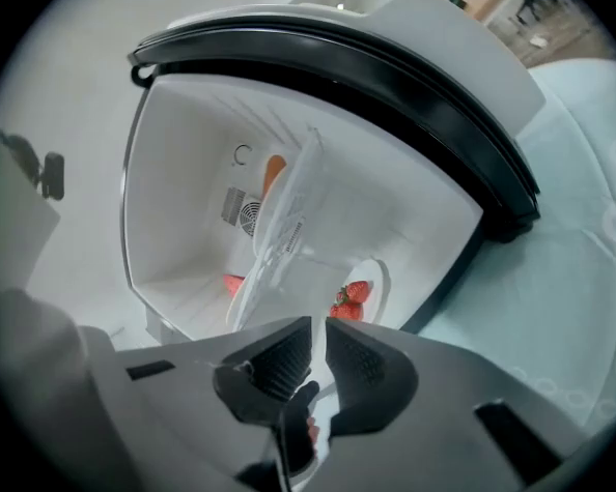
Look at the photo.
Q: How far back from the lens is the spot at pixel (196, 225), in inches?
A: 13.7 inches
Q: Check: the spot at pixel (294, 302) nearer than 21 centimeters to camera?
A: no
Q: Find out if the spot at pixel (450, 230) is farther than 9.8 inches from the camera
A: no
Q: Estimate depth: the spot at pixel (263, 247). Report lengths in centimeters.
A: 17.7 centimeters
